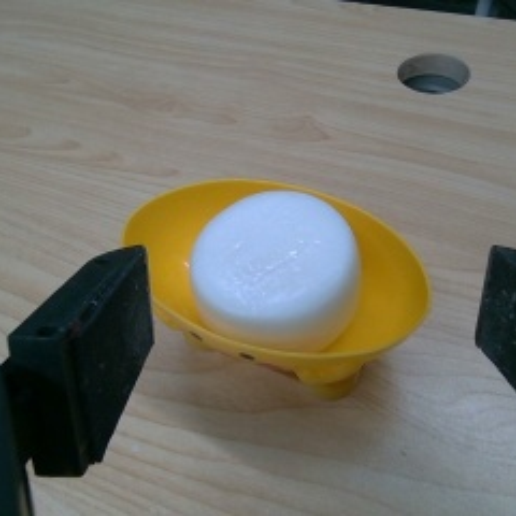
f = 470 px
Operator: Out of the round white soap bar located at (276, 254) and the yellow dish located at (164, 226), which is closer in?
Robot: round white soap bar
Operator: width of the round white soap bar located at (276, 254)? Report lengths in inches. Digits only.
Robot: 2.4
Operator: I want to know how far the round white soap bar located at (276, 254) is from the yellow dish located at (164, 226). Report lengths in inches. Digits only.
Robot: 2.5
